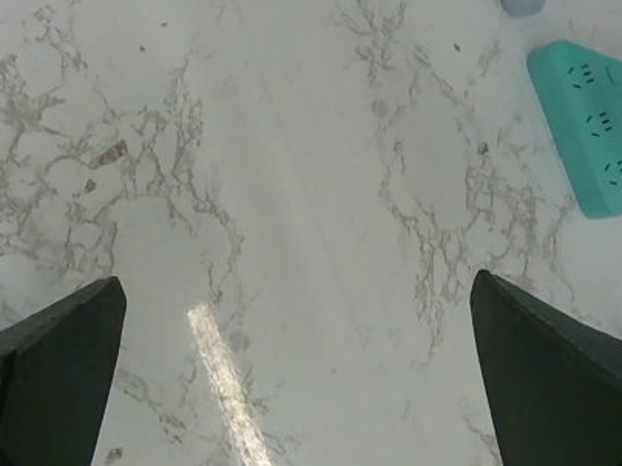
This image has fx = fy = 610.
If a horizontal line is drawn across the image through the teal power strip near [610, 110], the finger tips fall below it.
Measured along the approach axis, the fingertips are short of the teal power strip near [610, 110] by 299 mm.
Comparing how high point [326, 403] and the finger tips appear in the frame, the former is lower.
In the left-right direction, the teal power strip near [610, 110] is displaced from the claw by 254 mm to the right.
